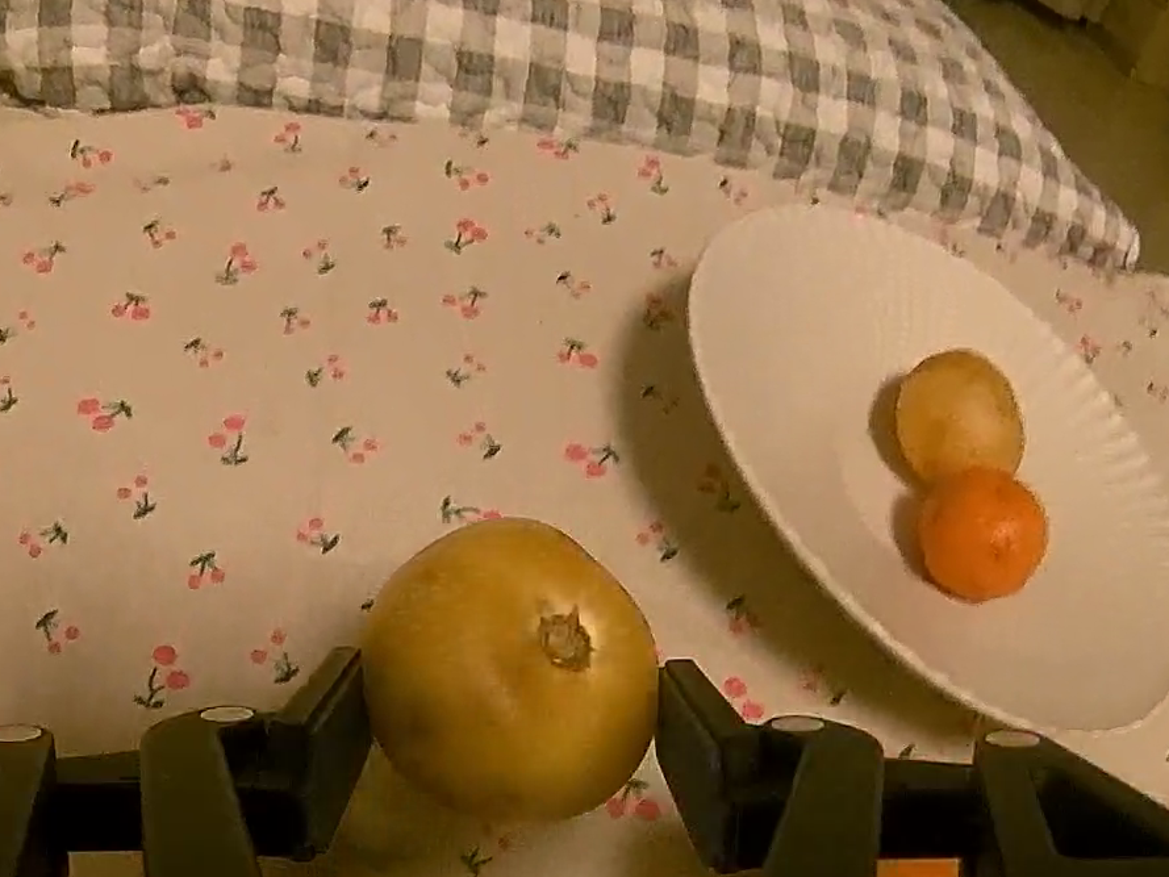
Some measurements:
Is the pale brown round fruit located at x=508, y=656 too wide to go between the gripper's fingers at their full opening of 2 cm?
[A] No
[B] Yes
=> [B]
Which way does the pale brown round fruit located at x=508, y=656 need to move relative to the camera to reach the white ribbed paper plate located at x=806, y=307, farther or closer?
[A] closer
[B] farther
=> [B]
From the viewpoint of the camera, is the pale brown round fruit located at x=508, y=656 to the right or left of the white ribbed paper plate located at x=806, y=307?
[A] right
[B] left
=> [B]
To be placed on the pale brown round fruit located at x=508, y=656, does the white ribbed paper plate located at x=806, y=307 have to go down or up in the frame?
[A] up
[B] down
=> [B]
